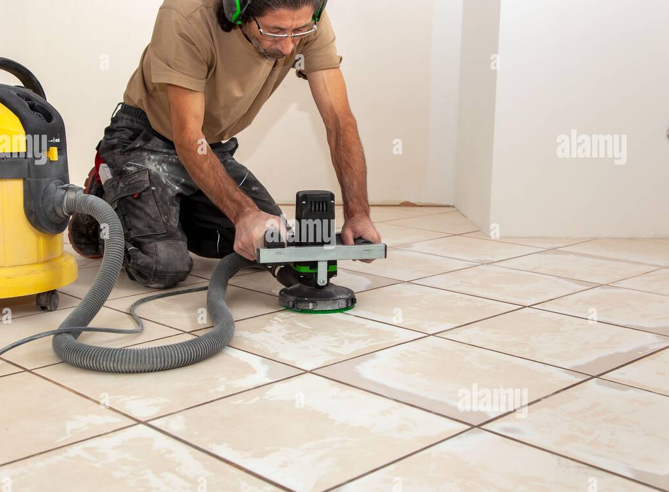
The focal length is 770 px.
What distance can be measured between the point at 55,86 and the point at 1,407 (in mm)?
2401

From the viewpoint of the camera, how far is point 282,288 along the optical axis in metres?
2.09

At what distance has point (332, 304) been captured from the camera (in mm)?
1895

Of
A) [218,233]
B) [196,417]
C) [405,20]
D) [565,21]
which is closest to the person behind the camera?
[196,417]

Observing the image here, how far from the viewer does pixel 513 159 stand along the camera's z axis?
115 inches

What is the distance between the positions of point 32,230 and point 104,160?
622 millimetres

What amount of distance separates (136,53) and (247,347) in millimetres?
2201

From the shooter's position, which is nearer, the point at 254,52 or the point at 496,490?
the point at 496,490

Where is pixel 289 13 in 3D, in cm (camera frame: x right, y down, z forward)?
(-10, -53, 177)

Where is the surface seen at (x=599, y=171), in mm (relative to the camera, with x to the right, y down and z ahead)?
(980, -276, 2908)

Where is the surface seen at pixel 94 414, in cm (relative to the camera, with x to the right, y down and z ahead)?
(-39, 28, 124)

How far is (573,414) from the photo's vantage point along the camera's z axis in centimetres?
130

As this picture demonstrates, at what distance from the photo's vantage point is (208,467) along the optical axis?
107 centimetres

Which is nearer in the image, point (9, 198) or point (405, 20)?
point (9, 198)

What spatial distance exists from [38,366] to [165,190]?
32.8 inches

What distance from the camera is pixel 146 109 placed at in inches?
87.3

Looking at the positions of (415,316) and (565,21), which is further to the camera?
(565,21)

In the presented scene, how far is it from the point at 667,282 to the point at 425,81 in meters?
1.60

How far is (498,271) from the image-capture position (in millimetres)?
2385

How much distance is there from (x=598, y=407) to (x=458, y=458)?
34cm

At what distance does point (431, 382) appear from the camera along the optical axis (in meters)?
1.43

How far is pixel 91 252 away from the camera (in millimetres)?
2427

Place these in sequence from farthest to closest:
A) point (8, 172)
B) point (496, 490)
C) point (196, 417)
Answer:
point (8, 172), point (196, 417), point (496, 490)
